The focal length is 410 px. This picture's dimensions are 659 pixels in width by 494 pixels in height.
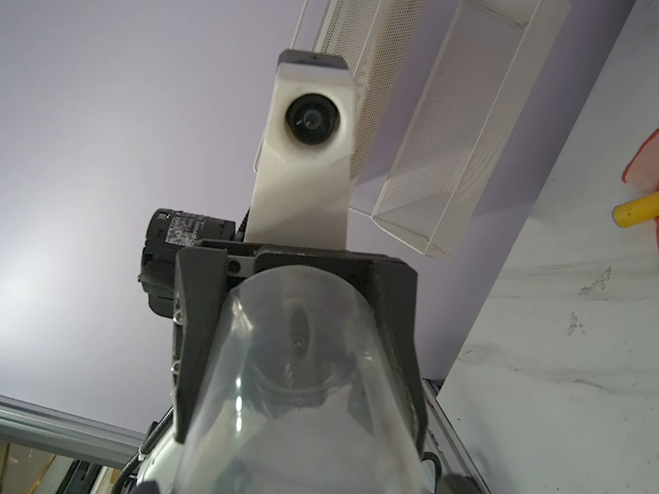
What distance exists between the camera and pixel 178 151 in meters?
0.630

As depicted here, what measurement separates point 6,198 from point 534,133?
843 mm

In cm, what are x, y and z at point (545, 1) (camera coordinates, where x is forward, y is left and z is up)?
(49.8, -24.1, 25.7)

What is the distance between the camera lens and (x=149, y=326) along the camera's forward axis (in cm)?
70.1

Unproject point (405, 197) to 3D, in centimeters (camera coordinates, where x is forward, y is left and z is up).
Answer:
(66.1, -11.6, 7.2)

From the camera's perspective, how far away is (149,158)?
2.056 ft

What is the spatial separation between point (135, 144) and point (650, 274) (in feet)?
2.234

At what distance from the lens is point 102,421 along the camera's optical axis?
0.742 m

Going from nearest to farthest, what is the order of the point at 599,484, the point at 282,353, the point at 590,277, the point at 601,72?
the point at 282,353 → the point at 599,484 → the point at 590,277 → the point at 601,72

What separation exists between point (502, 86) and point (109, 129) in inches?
21.48

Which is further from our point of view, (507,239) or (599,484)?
(507,239)

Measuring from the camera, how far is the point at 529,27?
1.643ft

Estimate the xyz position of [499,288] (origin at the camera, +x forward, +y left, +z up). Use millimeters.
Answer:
(699, -276, -65)

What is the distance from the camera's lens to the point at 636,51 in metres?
0.596

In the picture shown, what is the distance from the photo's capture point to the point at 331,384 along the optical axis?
0.099 m

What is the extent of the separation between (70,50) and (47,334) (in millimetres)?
437

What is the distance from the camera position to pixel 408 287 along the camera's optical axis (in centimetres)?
17.6

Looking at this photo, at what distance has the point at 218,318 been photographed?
146 mm

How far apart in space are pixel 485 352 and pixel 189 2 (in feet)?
2.169

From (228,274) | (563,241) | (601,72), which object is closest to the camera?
(228,274)

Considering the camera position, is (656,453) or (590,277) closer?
(656,453)

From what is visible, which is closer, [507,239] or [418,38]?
[418,38]

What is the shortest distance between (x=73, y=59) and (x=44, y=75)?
0.164 ft
